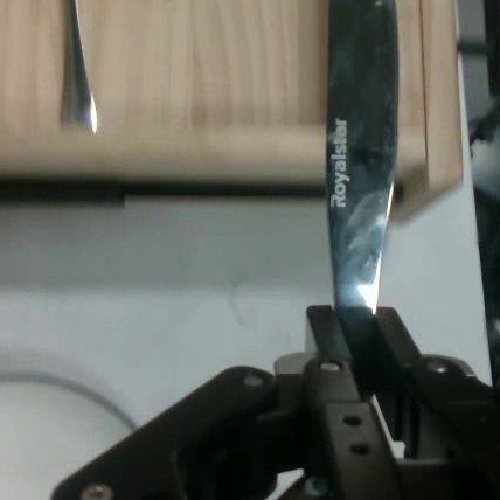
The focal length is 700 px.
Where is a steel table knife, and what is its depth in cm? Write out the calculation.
Location: (359, 138)
Edge pixels: (327, 130), (396, 131)
Size in the image = sqrt((396 - 327)**2 + (131 - 130)**2) = 69 px
Physical size ~ 1.7 cm
Depth = focal length * physical size / size in the image = 700 * 1.7 / 69 = 17.2 cm
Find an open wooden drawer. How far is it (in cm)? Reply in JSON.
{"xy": [153, 154], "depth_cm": 35.5}
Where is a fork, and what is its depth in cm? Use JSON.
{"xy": [77, 69], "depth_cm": 44.1}
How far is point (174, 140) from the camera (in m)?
0.354
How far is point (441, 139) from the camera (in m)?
0.349
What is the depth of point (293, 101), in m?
0.448
